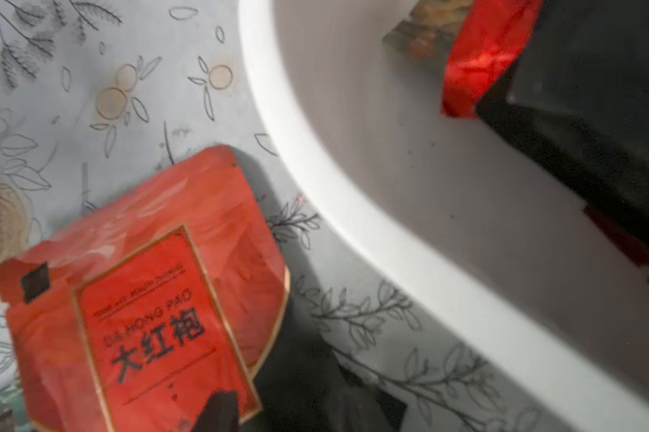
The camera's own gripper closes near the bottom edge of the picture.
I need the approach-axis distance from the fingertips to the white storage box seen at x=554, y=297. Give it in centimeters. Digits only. 1.6
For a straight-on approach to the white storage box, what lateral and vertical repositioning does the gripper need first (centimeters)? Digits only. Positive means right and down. 6.2, -1.7
